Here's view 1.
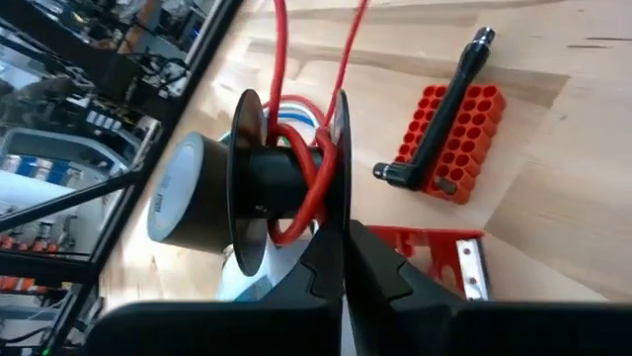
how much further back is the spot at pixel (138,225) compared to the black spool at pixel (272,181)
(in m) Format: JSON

{"value_m": 0.448}

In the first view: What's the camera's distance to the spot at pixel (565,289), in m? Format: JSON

{"value_m": 0.131}

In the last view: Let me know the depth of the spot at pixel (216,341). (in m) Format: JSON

{"value_m": 0.034}

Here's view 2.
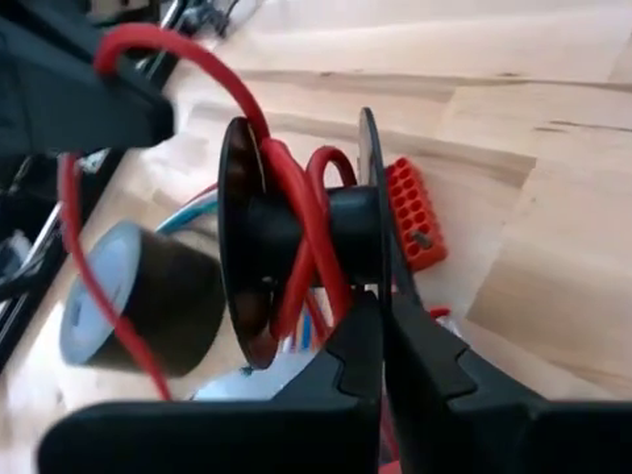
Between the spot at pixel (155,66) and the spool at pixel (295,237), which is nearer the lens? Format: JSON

{"value": "spool at pixel (295,237)"}

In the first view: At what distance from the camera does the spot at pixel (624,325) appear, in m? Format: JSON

{"value_m": 0.035}

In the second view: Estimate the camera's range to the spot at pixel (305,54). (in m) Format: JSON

{"value_m": 0.394}

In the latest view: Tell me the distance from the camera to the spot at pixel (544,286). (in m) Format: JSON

{"value_m": 0.179}

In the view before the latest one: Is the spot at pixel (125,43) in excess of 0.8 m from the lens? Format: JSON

{"value": true}

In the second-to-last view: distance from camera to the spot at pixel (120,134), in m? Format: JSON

{"value_m": 1.999}

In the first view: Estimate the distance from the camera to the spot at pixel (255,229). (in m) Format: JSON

{"value_m": 0.123}

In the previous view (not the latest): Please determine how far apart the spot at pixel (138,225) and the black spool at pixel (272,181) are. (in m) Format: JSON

{"value_m": 0.544}

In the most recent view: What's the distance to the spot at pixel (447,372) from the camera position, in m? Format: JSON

{"value_m": 0.063}

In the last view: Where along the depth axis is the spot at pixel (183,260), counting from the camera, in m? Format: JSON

{"value_m": 0.319}

